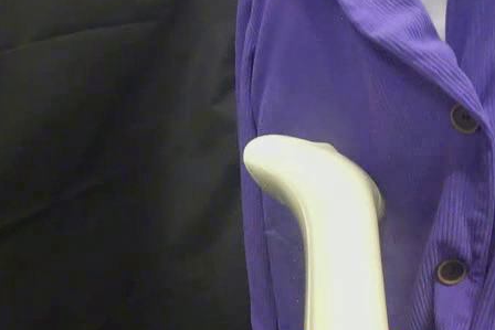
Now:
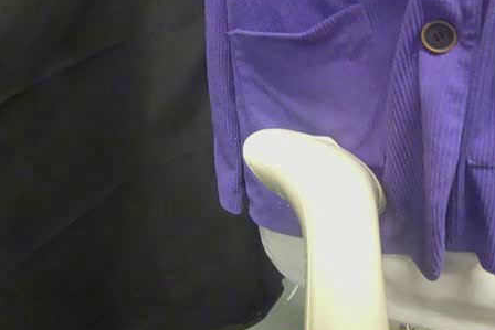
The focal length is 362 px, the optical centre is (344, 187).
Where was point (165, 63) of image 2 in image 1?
[185, 186]
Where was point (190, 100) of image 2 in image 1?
[209, 222]
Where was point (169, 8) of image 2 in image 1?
[188, 132]
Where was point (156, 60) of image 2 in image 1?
[176, 183]
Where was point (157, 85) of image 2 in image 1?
[178, 207]
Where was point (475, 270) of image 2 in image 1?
out of view
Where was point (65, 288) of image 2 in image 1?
out of view
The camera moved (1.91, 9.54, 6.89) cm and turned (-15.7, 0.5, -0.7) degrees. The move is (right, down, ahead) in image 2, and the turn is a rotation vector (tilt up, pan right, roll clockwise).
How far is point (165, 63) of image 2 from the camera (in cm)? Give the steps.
Match in image 1: (185, 186)
Lens distortion: too large to triangulate
Estimated depth ≈ 69.1 cm
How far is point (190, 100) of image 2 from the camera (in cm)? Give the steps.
Match in image 1: (209, 222)
Lens distortion: too large to triangulate
Estimated depth ≈ 78.1 cm
